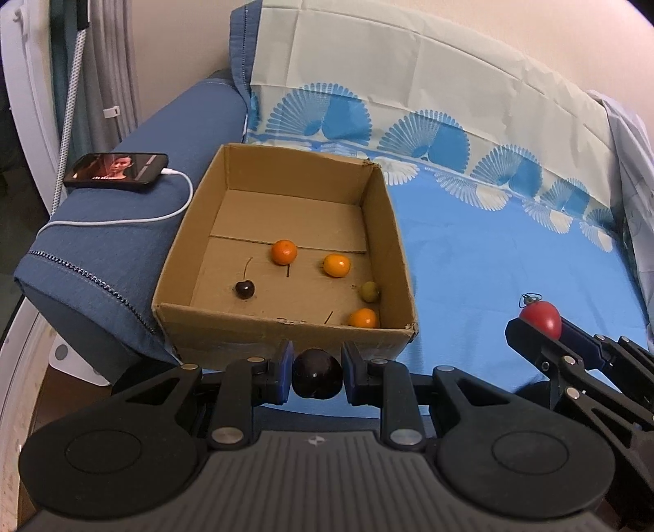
> Tell me the distance from the viewpoint to the cardboard box at (257, 196). (Unit: cm) Answer in a sentence.
The depth at the cardboard box at (257, 196) is 55 centimetres.
> Wider than 2 centimetres? I mean the orange at (282, 252).
yep
> What's the distance between the orange at (282, 252) and the dark cherry at (316, 377)? (Unit: cm) Answer in a sentence.
The dark cherry at (316, 377) lies at a distance from the orange at (282, 252) of about 34 centimetres.
